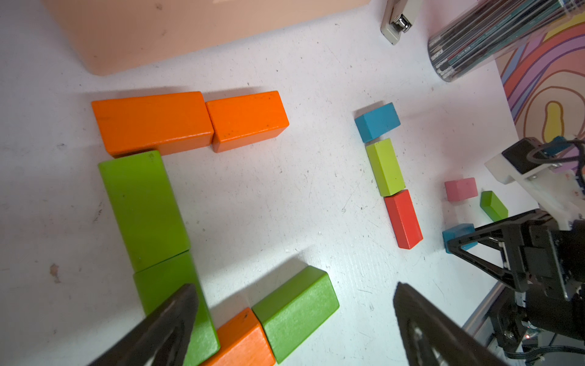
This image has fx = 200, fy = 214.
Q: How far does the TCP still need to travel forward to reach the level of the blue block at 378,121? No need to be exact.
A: That'd be 18 centimetres.
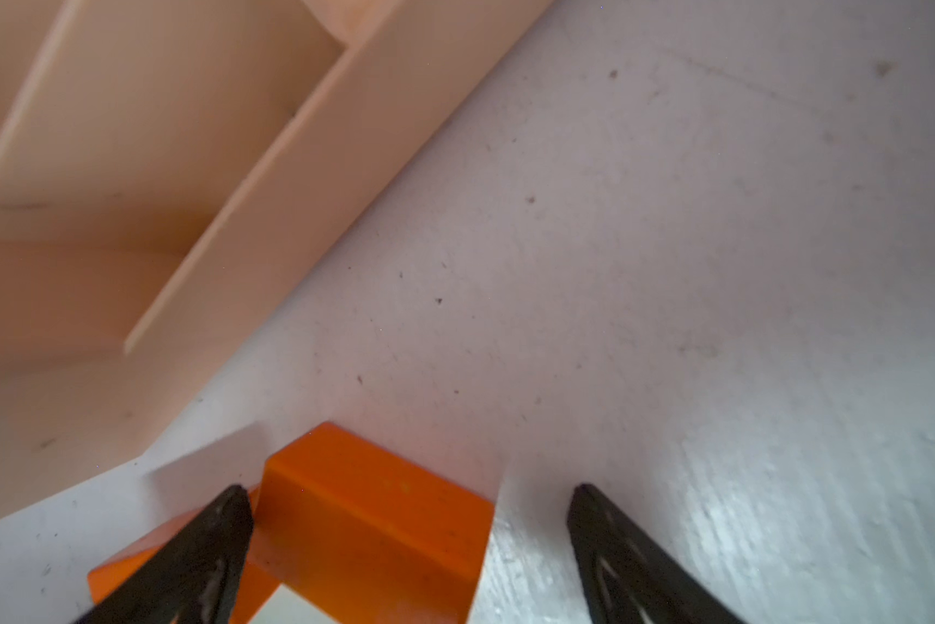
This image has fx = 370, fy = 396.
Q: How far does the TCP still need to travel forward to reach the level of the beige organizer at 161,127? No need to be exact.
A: That'd be 3 centimetres.
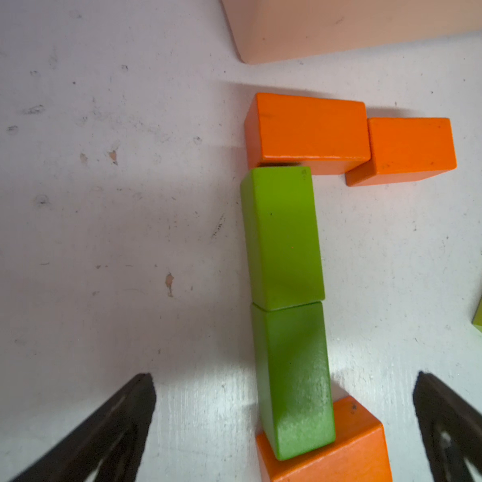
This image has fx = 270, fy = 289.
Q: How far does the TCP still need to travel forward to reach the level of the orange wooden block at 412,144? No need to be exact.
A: That'd be 9 centimetres.
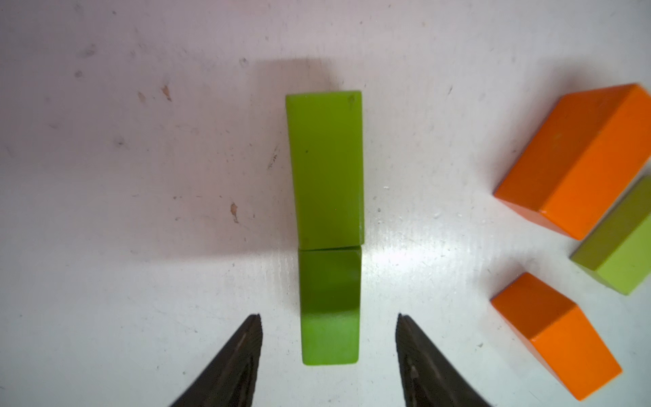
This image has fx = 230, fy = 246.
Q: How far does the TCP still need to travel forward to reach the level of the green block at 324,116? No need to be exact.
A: That'd be 3 centimetres.
